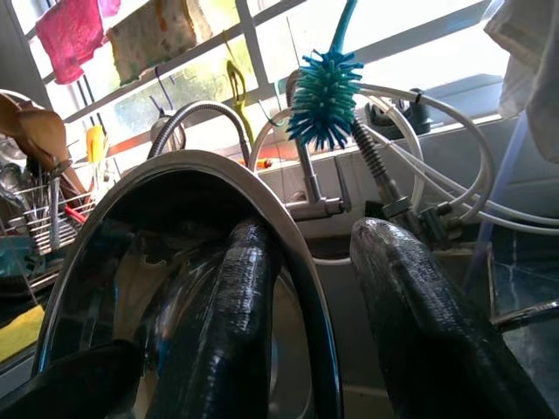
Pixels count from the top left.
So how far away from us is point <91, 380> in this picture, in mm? It's 117 millimeters away.
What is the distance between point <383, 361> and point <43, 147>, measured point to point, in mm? Looks like 763 millimeters.
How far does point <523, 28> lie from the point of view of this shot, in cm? The camera is 27.0 centimeters from point <523, 28>.
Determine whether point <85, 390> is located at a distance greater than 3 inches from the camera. Yes.
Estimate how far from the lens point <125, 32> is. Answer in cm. The depth is 66.5 centimeters.
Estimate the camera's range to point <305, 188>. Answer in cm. Estimated at 50.3 centimeters.
